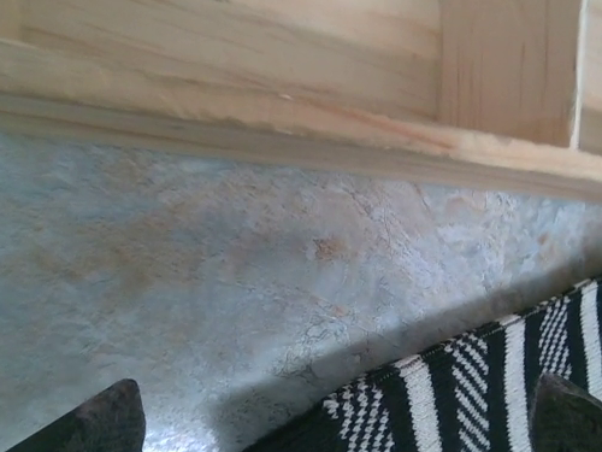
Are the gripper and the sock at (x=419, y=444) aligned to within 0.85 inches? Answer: no
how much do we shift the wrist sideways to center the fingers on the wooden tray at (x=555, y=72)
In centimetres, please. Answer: 5.0 centimetres right
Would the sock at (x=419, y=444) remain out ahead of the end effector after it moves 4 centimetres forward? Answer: no
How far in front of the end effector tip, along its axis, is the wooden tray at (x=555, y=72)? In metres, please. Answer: 0.046 metres
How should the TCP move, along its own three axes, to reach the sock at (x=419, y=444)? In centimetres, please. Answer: 2.5 centimetres right, 4.6 centimetres down, 2.8 centimetres forward
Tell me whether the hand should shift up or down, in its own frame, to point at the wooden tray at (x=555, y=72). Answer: up
